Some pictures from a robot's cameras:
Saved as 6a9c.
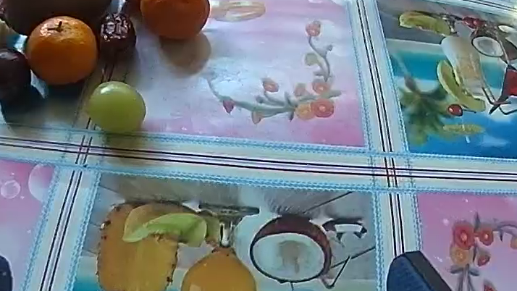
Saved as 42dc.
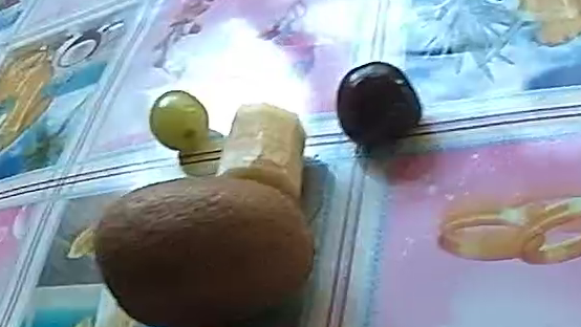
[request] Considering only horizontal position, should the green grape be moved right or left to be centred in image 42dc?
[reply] right
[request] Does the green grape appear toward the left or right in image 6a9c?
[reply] left
